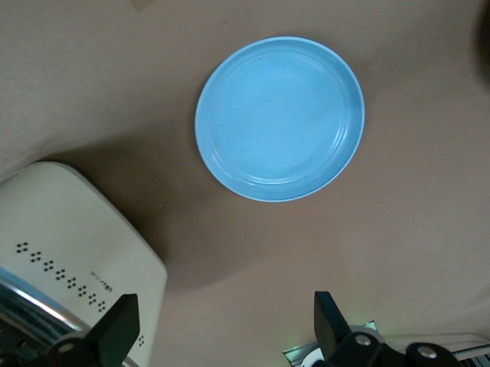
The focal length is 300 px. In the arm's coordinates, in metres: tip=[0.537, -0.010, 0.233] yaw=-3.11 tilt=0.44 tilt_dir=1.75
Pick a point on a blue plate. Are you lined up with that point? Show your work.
Blue plate: pixel (279, 112)
Going straight down, the gripper lands at: (225, 144)
Error right in the image ≈ 0.066 m
Error up in the image ≈ 0.036 m
Image right, in the arm's axes = (cos(yaw), sin(yaw)) = (cos(-3.11), sin(-3.11)) = (-1.000, -0.032)
Image up, in the arm's axes = (-sin(yaw), cos(yaw)) = (0.032, -1.000)
Move = error right × image right + error up × image up = 0.066 × (-1.000, -0.032) + 0.036 × (0.032, -1.000) = (-0.065, -0.038) m
Goal = tip + move = (0.537, -0.010) + (-0.065, -0.038) = (0.472, -0.048) m
Distance to move = √((-0.065)² + (-0.038)²) = 0.075 m
Lined up (within 0.02 m)? 0.075 ≥ 0.02, so no
